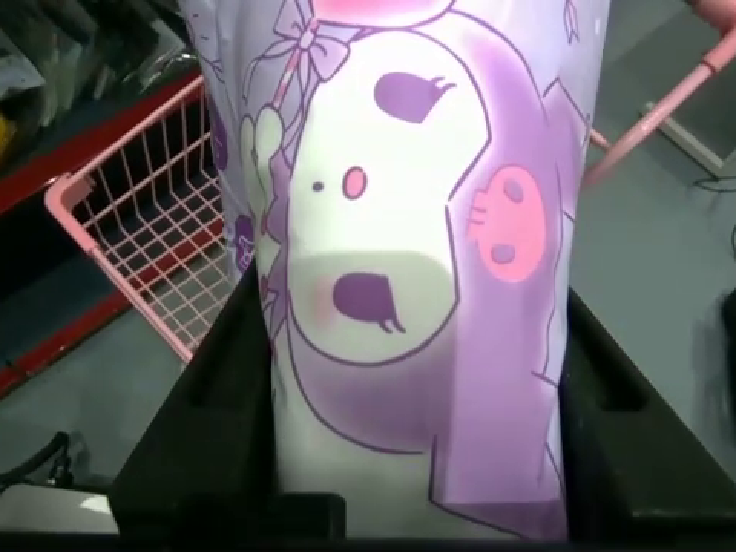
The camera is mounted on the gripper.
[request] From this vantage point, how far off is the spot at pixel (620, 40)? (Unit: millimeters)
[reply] 1731 mm
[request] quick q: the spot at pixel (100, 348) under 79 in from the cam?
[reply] yes
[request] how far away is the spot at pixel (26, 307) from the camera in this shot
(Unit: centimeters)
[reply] 102.7 cm
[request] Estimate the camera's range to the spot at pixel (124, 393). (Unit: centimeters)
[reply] 108.9 cm
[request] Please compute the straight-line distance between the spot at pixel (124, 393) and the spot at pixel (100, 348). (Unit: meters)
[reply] 0.115 m
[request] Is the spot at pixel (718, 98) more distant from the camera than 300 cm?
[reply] no
